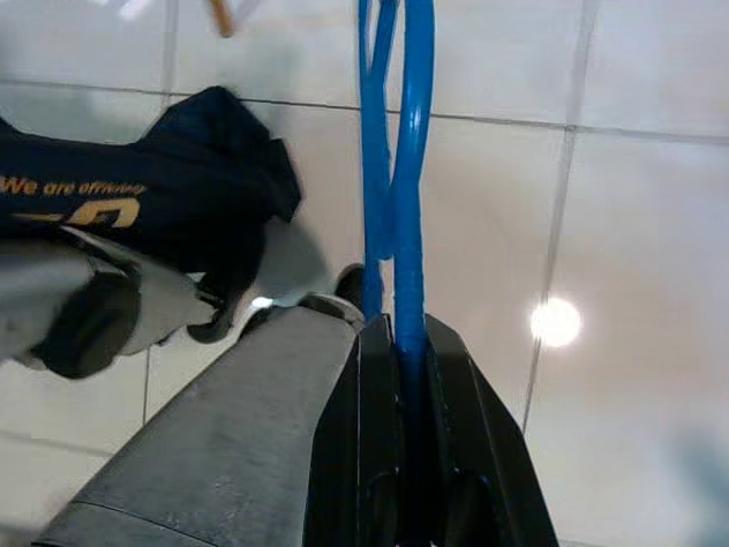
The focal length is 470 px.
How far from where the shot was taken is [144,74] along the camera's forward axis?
71.8 centimetres

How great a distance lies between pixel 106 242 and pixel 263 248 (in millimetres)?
311

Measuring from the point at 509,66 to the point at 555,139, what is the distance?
11.9 cm

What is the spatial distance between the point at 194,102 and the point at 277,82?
13.4cm

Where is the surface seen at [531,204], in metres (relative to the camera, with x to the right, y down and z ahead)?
(0.229, -0.094, 0.631)

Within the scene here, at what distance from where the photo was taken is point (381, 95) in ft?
0.521

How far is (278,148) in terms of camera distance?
25.60 inches

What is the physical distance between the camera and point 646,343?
0.626 metres

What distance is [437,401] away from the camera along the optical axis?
75mm

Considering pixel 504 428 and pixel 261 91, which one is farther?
pixel 261 91

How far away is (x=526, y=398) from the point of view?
2.136 ft

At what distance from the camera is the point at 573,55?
615 mm

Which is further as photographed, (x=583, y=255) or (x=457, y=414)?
(x=583, y=255)

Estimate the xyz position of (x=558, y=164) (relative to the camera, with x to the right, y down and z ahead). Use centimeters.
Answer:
(26.5, -14.8, 62.4)

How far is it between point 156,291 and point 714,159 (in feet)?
2.255

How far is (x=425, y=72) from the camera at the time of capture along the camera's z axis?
9.3 cm

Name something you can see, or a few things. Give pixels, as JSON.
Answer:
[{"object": "blue hanger", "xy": [411, 169]}]
